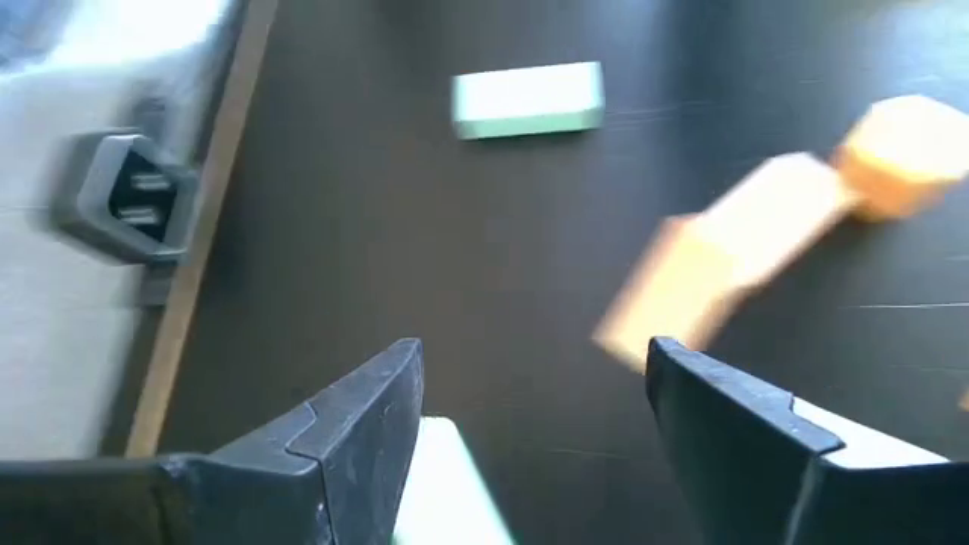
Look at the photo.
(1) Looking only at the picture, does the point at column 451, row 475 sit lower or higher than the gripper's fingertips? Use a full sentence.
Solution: In the picture, the point at column 451, row 475 appears lower than the gripper's fingertips.
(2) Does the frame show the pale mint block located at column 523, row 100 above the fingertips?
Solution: Yes.
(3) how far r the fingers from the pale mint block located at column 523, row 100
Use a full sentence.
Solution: The Euclidean distance from the gripper fingertips to the pale mint block located at column 523, row 100 is 158 mm.
